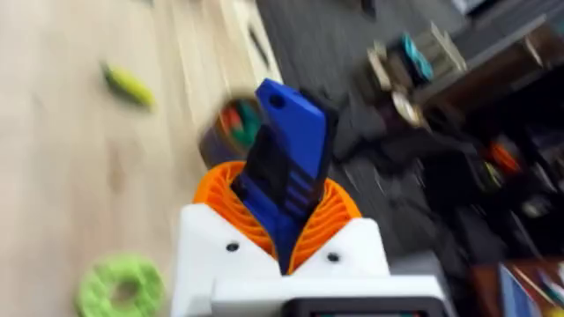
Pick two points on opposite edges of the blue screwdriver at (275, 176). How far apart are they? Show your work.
Actual size: about 4.4 cm
Opposite edges: (243, 168), (321, 188)
Apparent size = sqrt((321 - 243)^2 + (188 - 168)^2) = 81 px
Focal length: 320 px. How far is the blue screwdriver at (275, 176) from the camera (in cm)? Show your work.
Depth = focal length * actual size / apparent size = 320 * 4.4 / 81 = 17.4 cm
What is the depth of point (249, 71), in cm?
77.0
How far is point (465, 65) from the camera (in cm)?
329.6
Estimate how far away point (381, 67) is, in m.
3.24
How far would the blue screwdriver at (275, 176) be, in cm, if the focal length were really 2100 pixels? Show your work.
Depth = focal length * actual size / apparent size = 2100 * 4.4 / 81 = 114.1 cm
